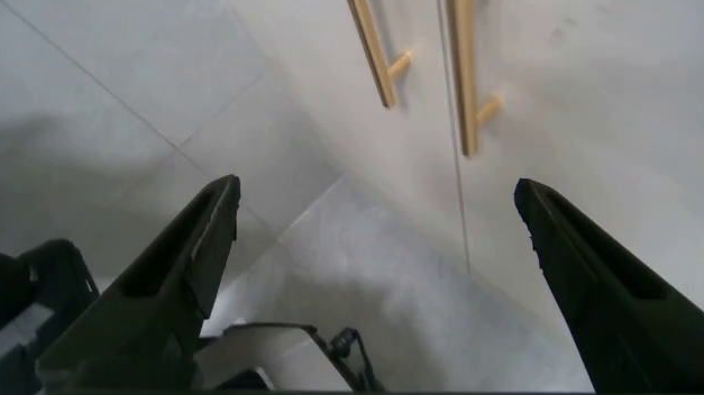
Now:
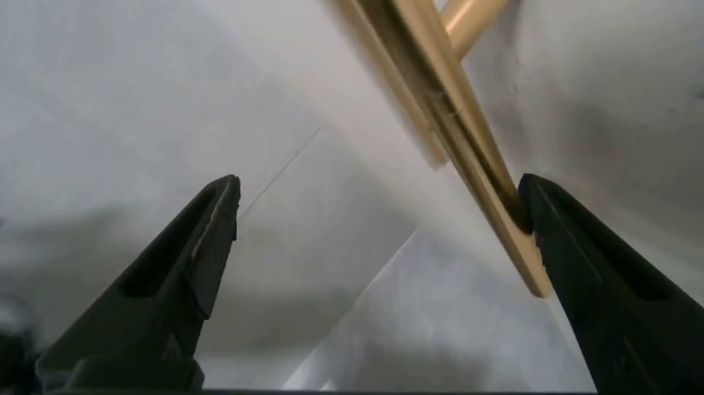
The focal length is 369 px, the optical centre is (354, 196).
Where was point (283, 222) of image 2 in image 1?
[222, 155]
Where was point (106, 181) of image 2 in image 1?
[44, 87]
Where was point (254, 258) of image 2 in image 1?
[190, 186]
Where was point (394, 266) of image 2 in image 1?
[318, 209]
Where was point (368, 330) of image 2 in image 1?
[289, 264]
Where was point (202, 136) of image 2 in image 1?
[153, 58]
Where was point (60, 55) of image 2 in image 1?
out of view
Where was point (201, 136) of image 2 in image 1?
[152, 58]
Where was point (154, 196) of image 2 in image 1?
[96, 111]
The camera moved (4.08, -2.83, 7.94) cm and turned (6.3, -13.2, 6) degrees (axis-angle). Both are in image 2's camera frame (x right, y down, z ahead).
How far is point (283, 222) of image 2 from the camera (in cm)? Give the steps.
Same point in image 1: (222, 155)
Lens distortion: small
Without the rotation = (222, 155) rotated by (-6.3, 13.2, -6) degrees = (311, 206)
Disparity in x = 311 - 283 = 28 px
Pixels from centre = 311 - 354 = -43 px
Depth = (focal length × move right - pixels from centre × move ahead) / disparity = (369 × 4.08 - (-43) × 7.94) / 28 = (1505.52 - (-341.42)) / 28 = 1846.94 / 28 = 66.0 cm
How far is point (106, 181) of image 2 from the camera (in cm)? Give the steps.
Same point in image 1: (44, 87)
Lens distortion: small
Without the rotation = (44, 87) rotated by (-6.3, 13.2, -6) degrees = (166, 166)
Disparity in x = 166 - 106 = 60 px
Pixels from centre = 166 - 354 = -188 px
Depth = (focal length × move right - pixels from centre × move ahead) / disparity = (369 × 4.08 - (-188) × 7.94) / 60 = (1505.52 - (-1492.72)) / 60 = 2998.24 / 60 = 50.0 cm
